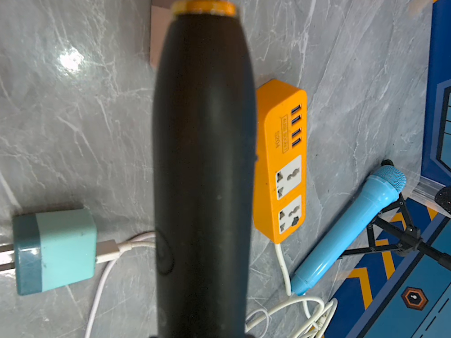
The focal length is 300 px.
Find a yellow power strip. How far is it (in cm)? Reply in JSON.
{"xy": [282, 101], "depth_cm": 23.7}
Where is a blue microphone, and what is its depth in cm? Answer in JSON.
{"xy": [384, 183], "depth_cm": 45.1}
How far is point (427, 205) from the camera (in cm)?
71.5
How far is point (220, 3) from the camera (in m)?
0.060
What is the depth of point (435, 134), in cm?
59.7
